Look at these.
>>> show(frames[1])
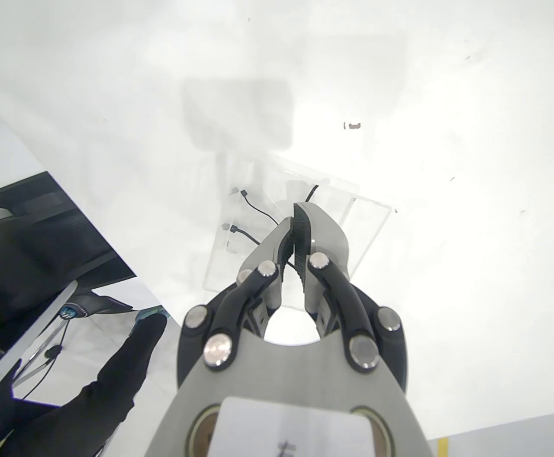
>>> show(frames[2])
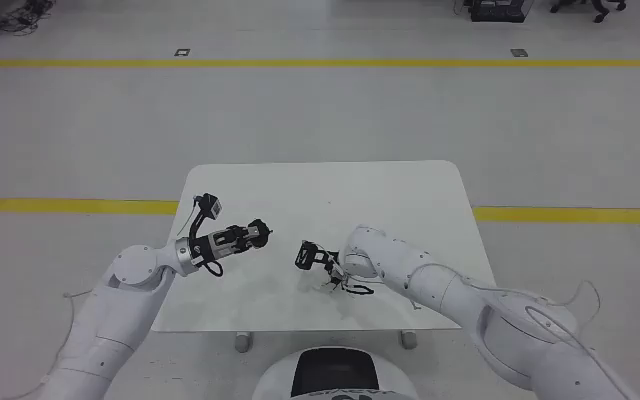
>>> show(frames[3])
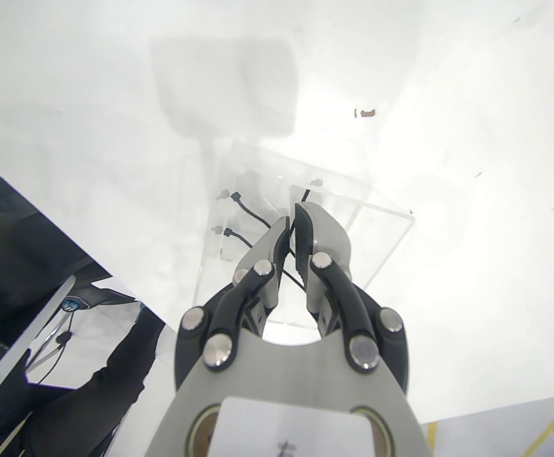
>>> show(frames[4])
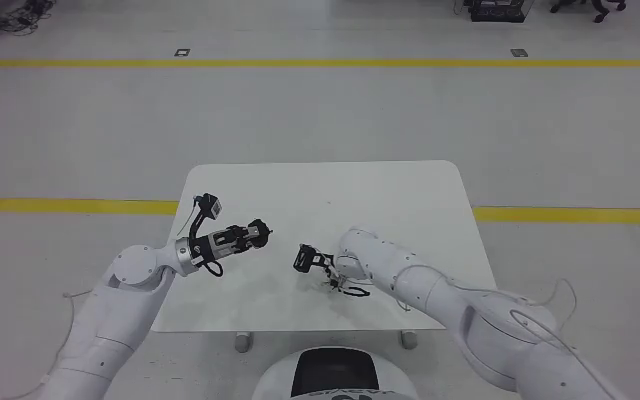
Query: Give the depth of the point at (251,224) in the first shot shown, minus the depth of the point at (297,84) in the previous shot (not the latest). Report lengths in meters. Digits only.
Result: 0.060
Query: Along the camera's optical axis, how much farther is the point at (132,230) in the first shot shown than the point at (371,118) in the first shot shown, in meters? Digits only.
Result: 0.026
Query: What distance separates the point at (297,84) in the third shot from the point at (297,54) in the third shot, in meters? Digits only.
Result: 0.012
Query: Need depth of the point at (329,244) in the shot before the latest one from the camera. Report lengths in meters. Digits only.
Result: 0.093
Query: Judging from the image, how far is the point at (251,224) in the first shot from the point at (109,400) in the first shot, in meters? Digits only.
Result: 0.872
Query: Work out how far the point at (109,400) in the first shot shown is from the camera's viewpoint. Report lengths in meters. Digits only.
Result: 0.579
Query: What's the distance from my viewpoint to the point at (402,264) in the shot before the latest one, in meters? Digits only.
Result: 0.162
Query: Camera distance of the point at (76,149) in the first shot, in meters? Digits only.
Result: 0.132
